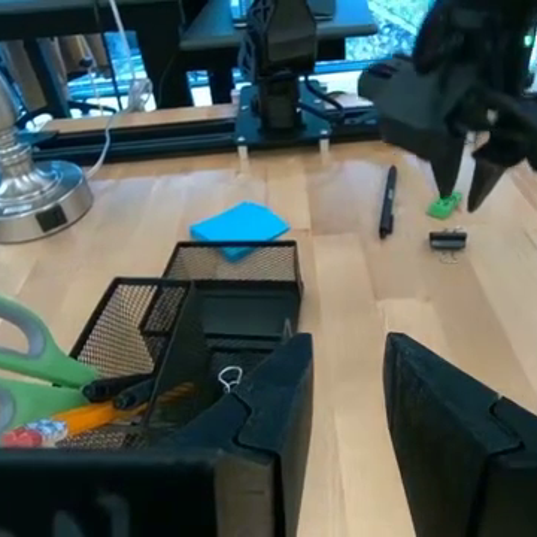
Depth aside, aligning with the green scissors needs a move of 5 inches to the left and 3 inches down.
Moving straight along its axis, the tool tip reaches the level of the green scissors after 3 inches.
